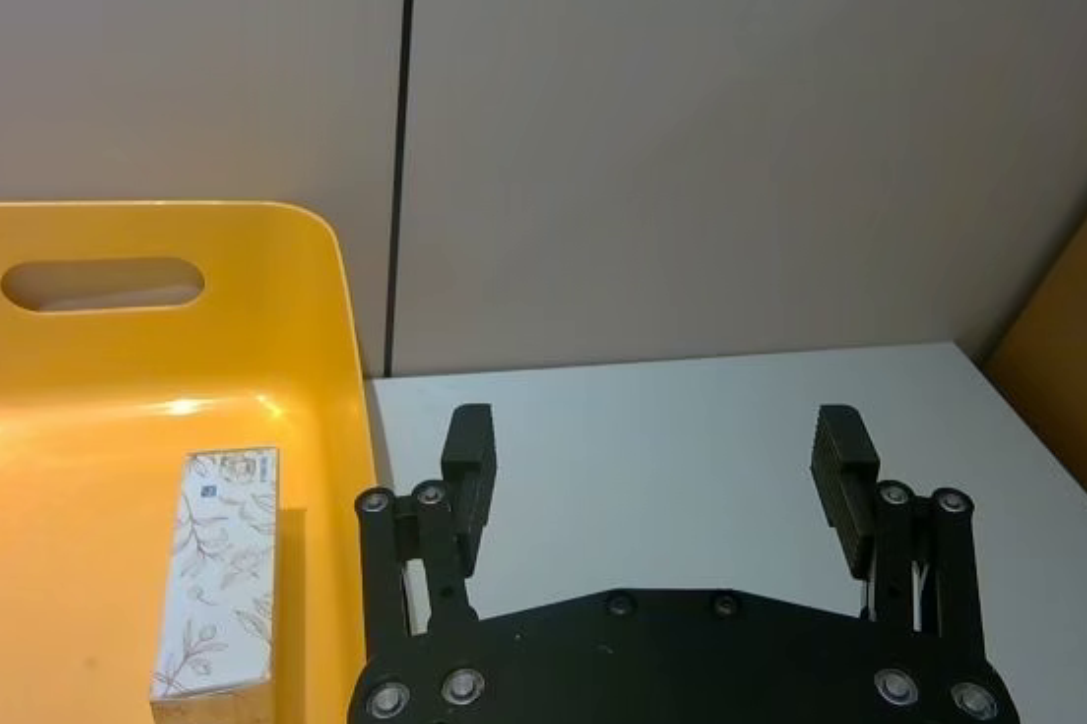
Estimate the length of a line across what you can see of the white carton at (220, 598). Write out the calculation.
Actual size ≈ 3.4 cm
Edge pixels: (166, 597), (272, 599)
Size in the image = sqrt((272 - 166)^2 + (599 - 597)^2) = 106 px
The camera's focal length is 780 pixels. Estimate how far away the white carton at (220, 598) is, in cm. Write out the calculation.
Depth = focal length * actual size / size in the image = 780 * 3.4 / 106 = 25.0 cm
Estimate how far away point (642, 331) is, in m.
0.485
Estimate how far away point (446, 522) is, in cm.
14.4
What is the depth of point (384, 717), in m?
0.106
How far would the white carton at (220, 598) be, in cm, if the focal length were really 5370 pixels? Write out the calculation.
Depth = focal length * actual size / size in the image = 5370 * 3.4 / 106 = 172.2 cm
